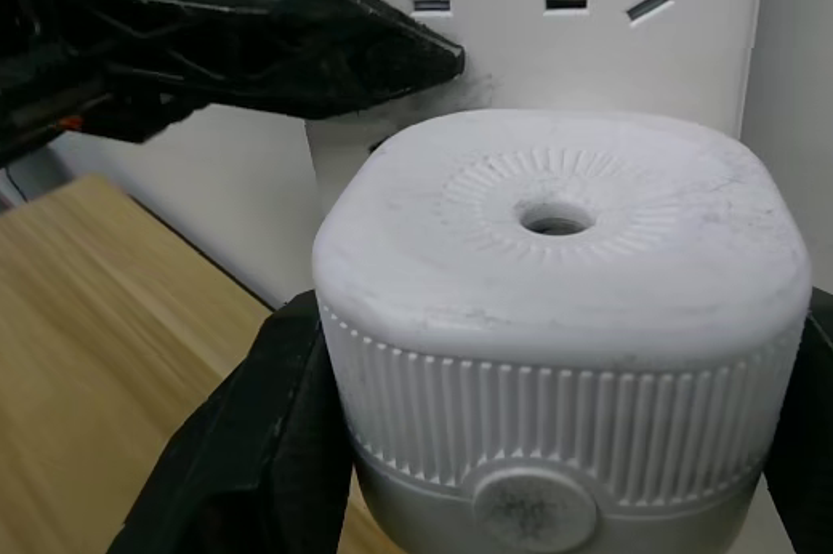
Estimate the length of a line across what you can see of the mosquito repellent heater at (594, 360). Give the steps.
True span ≈ 5.0 cm
Endpoints: (330, 360), (795, 360)
Span in pixels = 795 − 330 = 465 px
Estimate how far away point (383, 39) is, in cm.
11.3
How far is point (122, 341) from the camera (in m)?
0.442
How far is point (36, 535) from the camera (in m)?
0.344
